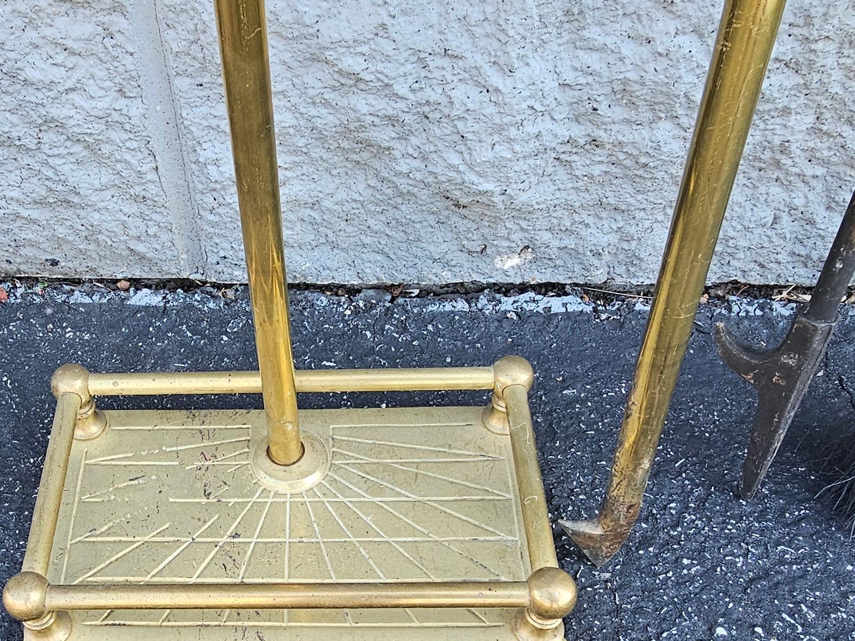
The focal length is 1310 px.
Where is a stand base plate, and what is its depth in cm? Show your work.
Pixel: (295, 536)
Edges: (33, 532), (548, 536)
Size in the image = sqrt((548 - 33)^2 + (536 - 532)^2) = 515 px
Actual size ≈ 21.1 cm
Depth = focal length * actual size / size in the image = 1310 * 21.1 / 515 = 53.7 cm
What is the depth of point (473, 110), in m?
0.608
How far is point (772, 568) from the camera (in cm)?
54.5
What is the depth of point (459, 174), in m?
0.633
